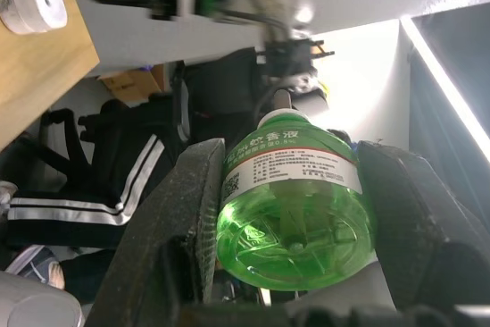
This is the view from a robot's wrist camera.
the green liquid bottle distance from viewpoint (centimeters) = 8.3
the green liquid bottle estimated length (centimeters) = 5.6
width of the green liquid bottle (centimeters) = 3.5
